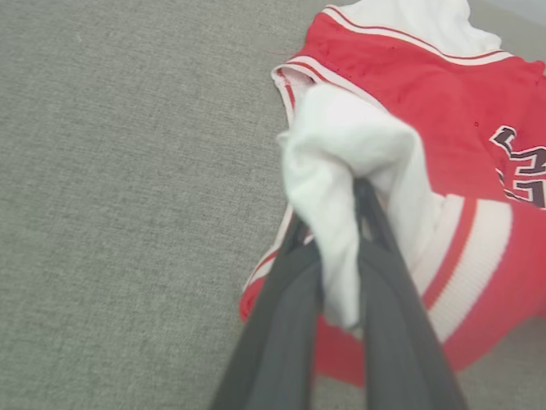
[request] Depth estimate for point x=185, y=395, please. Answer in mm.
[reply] Roughly 179 mm from the viewpoint.
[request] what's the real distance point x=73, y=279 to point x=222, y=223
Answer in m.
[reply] I'd say 0.064 m.
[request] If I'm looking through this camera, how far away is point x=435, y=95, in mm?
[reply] Point x=435, y=95 sits about 258 mm away.
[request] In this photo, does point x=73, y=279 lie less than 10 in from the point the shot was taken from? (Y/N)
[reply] Y
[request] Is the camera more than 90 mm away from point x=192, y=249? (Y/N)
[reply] Y
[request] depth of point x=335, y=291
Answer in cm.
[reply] 7.6 cm.
